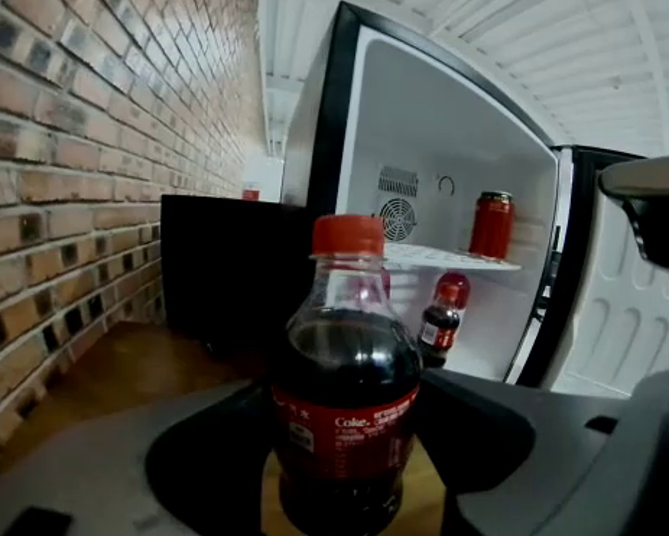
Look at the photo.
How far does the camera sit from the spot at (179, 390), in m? The depth is 0.28 m.
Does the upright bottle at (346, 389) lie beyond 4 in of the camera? No
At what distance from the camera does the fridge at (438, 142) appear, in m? Depth: 0.31 m.
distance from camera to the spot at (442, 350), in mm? It's 303 mm away.
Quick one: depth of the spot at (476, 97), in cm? It's about 17 cm away.
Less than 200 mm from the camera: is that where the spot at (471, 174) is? No
